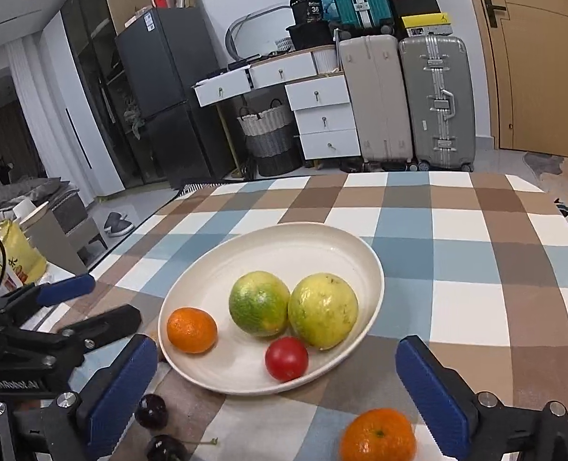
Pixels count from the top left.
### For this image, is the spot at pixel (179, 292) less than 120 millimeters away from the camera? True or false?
False.

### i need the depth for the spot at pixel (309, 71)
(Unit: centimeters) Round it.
Approx. 152 centimeters.

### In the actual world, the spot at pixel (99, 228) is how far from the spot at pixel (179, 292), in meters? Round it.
Approx. 2.57 meters.

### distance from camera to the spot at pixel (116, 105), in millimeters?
Approx. 2372 millimeters.

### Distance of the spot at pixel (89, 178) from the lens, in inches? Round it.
Approx. 122 inches.

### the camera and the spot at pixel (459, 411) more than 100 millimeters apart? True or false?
False.

